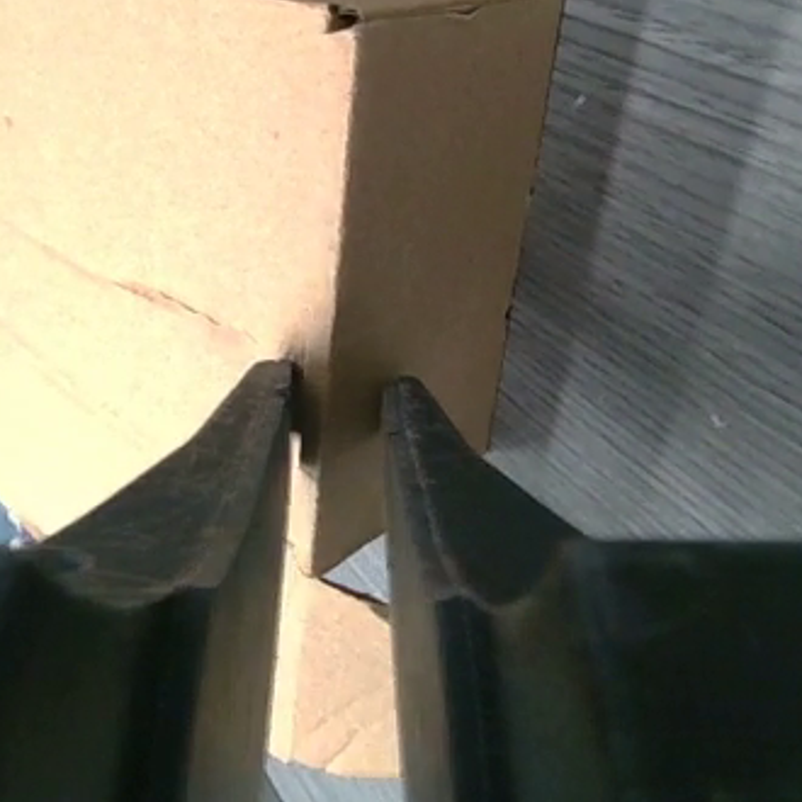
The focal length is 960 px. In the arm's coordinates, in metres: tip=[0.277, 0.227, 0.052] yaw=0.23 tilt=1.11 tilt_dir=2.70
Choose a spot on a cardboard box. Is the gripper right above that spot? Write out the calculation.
Cardboard box: at (217, 144)
Spot straight below the gripper: (470, 353)
Gap right in the image ≈ -0.014 m
Gap up in the image ≈ 0.036 m
Image right, in the arm's axes = (cos(yaw), sin(yaw)) = (cos(0.23), sin(0.23)) = (0.974, 0.228)
Image up, in the arm's axes = (-sin(yaw), cos(yaw)) = (-0.228, 0.974)
Move = gap right × image right + gap up × image up = -0.014 × (0.974, 0.228) + 0.036 × (-0.228, 0.974) = (-0.022, 0.032) m
Goal = tip + move = (0.277, 0.227) + (-0.022, 0.032) = (0.255, 0.259) m
Length of the move = √((-0.022)² + 0.032²) = 0.039 m
Lined up (within 0.02 m)? 0.039 ≥ 0.02, so no
